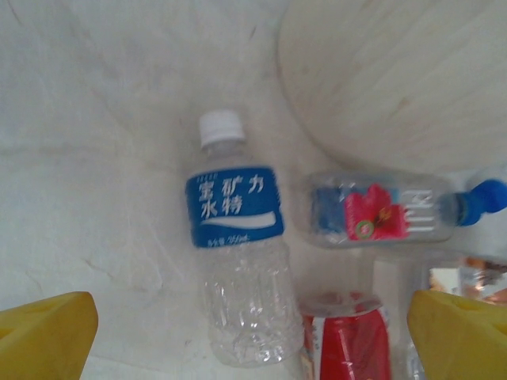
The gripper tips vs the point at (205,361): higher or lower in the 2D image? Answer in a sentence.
The gripper tips are higher in the 2D image.
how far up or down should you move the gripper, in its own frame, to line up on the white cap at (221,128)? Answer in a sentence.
In the gripper frame, the vertical correction needed to align with the white cap at (221,128) is 0.019 m up.
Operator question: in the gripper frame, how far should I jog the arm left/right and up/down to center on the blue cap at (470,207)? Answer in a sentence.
Aligning the claw with the blue cap at (470,207) in the gripper's own frame takes 0.188 m to the right and 0.055 m down.
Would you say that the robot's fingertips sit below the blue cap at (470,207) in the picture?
Yes.
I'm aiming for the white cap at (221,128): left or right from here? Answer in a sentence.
Measured against the claw, the white cap at (221,128) lies left.
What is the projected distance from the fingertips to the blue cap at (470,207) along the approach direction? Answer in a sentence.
Ignoring sideways offset, the blue cap at (470,207) is ahead of the fingertips along the gripper's axis by 0.161 m.
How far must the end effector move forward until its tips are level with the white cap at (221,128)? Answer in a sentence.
Projected onto the approach axis, the distance from the fingertips to the white cap at (221,128) comes to 0.137 m.
